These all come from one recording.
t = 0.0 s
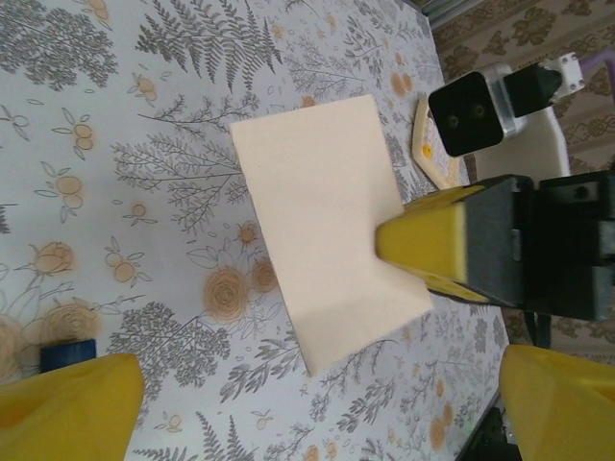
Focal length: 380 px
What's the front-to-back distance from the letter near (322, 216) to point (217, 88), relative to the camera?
About 162 mm.
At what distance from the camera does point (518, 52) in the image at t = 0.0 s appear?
About 705 mm.
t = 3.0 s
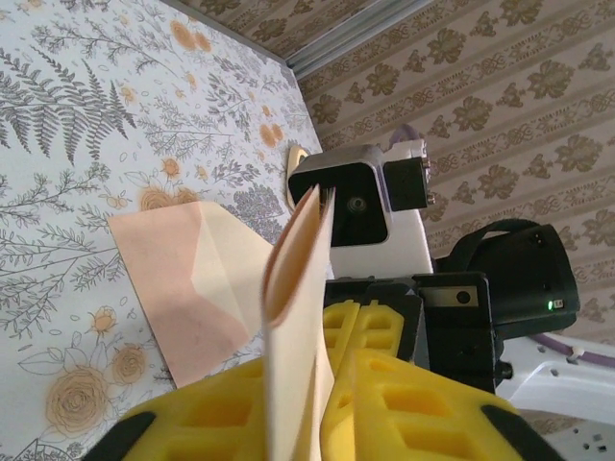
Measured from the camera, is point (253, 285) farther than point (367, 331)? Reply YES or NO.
YES.
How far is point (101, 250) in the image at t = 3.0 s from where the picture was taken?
About 294 mm.
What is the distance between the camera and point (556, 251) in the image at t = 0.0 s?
About 173 mm.
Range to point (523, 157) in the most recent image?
About 696 mm.
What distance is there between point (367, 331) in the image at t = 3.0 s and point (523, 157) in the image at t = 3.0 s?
About 691 mm.
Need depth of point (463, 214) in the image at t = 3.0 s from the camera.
About 751 mm.
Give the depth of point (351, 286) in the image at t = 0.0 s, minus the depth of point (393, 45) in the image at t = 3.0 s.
-603 mm.
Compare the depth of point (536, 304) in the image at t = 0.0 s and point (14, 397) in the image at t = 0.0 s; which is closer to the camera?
Point (14, 397) in the image at t = 0.0 s.
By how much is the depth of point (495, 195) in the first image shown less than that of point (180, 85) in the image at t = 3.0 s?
280 mm.
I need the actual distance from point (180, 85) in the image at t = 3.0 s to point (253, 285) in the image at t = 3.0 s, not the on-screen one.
About 255 mm.
